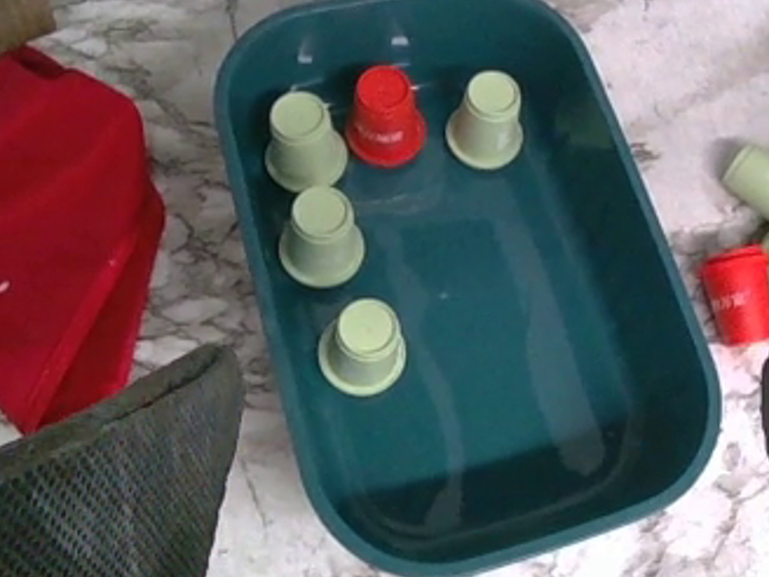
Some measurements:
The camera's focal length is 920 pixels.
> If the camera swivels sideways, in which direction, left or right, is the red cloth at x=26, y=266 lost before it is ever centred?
right
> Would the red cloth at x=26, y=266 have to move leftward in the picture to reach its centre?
no
